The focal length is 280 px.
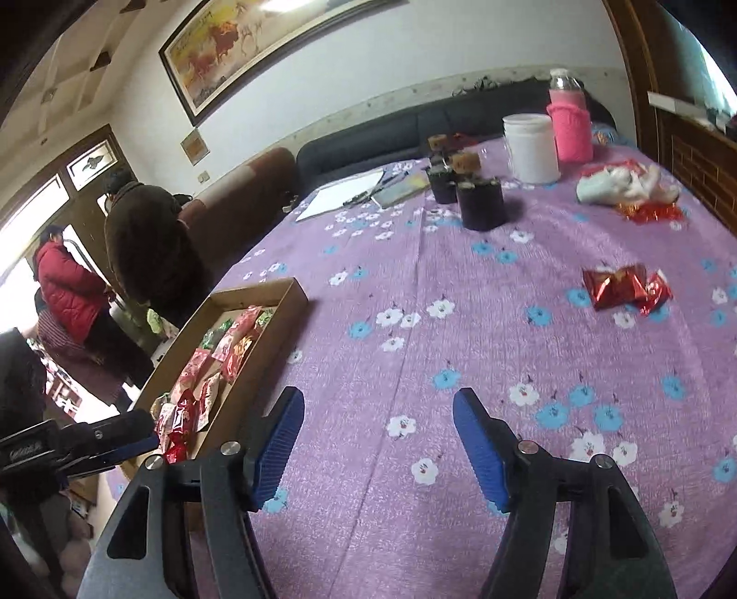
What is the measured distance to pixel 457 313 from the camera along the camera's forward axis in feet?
0.778

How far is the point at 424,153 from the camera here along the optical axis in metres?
1.218

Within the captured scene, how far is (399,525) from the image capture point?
0.133m

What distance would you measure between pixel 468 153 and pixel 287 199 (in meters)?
1.589

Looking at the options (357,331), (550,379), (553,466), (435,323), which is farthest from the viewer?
(357,331)

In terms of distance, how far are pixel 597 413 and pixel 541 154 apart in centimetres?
36.1

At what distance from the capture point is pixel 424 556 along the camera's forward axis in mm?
114

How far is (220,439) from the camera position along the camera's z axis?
0.201m

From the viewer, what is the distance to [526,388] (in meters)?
0.166

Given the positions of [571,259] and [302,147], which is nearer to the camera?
[571,259]

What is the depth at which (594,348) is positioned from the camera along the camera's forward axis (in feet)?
0.523

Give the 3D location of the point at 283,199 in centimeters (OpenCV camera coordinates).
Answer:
(-57.6, -73.3, 159.4)

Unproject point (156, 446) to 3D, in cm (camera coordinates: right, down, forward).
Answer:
(-17.5, 10.4, 15.9)

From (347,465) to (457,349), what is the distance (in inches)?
4.64

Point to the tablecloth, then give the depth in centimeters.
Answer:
[460,323], 22.8 centimeters

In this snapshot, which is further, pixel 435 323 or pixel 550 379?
pixel 435 323

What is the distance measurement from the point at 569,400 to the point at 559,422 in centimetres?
1.7

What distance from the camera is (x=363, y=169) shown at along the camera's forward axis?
1.384 meters
